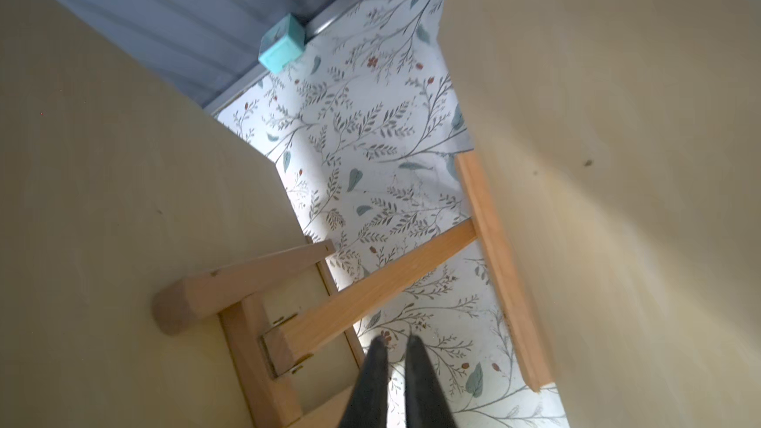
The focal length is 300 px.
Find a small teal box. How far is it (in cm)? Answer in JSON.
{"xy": [282, 43], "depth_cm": 39.6}
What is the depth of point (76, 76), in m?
0.140
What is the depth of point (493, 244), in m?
0.247
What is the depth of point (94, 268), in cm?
10.9
